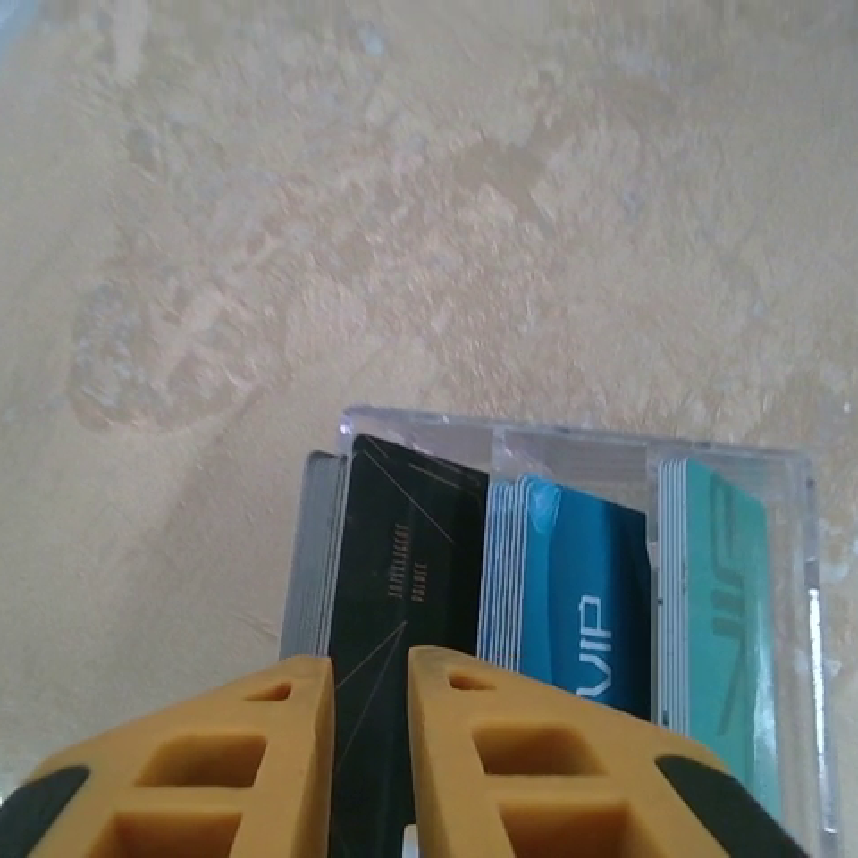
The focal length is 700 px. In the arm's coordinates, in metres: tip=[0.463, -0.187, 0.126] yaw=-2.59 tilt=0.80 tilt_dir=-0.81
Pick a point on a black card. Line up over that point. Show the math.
Black card: pixel (408, 590)
Where the gripper would land: (448, 669)
Gap right in the image ≈ -0.001 m
Gap up in the image ≈ 0.016 m
Image right, in the arm's axes = (cos(yaw), sin(yaw)) = (cos(-2.59), sin(-2.59)) = (-0.852, -0.524)
Image up, in the arm's axes = (-sin(yaw), cos(yaw)) = (0.524, -0.852)
Move = gap right × image right + gap up × image up = -0.001 × (-0.852, -0.524) + 0.016 × (0.524, -0.852) = (0.009, -0.013) m
Target = tip + move = (0.463, -0.187) + (0.009, -0.013) = (0.472, -0.200) m
Distance to move = √(0.009² + (-0.013)²) = 0.016 m
Lined up to begin with (within 0.02 m)? 0.016 < 0.02, so yes
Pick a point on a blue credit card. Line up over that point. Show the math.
Blue credit card: pixel (587, 642)
Where the gripper would land: (448, 669)
Gap right in the image ≈ 0.034 m
Gap up in the image ≈ 0.006 m
Image right, in the arm's axes = (cos(yaw), sin(yaw)) = (cos(-2.59), sin(-2.59)) = (-0.852, -0.524)
Image up, in the arm's axes = (-sin(yaw), cos(yaw)) = (0.524, -0.852)
Move = gap right × image right + gap up × image up = 0.034 × (-0.852, -0.524) + 0.006 × (0.524, -0.852) = (-0.026, -0.023) m
Target = tip + move = (0.463, -0.187) + (-0.026, -0.023) = (0.437, -0.210) m
Distance to move = √((-0.026)² + (-0.023)²) = 0.035 m
Lined up to begin with (within 0.02 m)? 0.035 ≥ 0.02, so no
